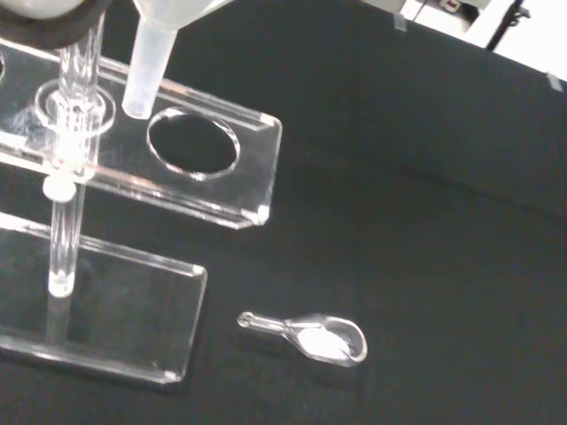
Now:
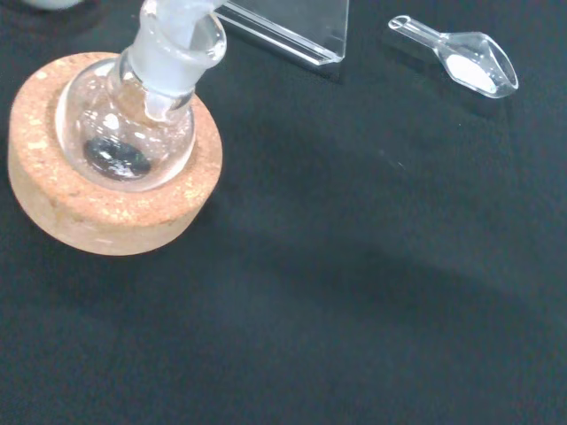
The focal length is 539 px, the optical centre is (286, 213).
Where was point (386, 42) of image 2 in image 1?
[238, 334]
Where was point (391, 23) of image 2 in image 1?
[239, 320]
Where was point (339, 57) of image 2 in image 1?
[181, 376]
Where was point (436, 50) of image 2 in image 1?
[284, 335]
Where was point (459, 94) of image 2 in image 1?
[309, 371]
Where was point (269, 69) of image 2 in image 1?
[110, 406]
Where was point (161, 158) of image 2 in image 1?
out of view
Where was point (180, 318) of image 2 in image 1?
out of view
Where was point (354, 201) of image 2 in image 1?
out of view
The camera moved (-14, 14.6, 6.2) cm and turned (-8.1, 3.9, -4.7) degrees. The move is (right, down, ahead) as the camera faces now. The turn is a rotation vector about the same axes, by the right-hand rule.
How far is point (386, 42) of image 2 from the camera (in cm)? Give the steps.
Same point in image 1: (238, 334)
Lens distortion: small
With the camera's turn undone = (238, 334) rotated by (8.1, -3.9, 4.7) degrees = (196, 251)
Shift in y = 251 − 42 = 209 px
Pixels from centre = 251 − 213 = 38 px
Depth = (focal length × move down − pixels from centre × move ahead) / shift = (539 × 14.6 − 38 × 6.2) / 209 = (7869.4 − 235.6) / 209 = 7633.8 / 209 = 36.5 cm
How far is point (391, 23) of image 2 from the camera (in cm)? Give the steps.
Same point in image 1: (239, 320)
Lens distortion: small
With the camera's turn undone = (239, 320) rotated by (8.1, -3.9, 4.7) degrees = (197, 237)
Shift in y = 237 − 23 = 214 px
Pixels from centre = 237 − 213 = 24 px
Depth = (focal length × move down − pixels from centre × move ahead) / shift = (539 × 14.6 − 24 × 6.2) / 214 = (7869.4 − 148.8) / 214 = 7720.6 / 214 = 36.1 cm
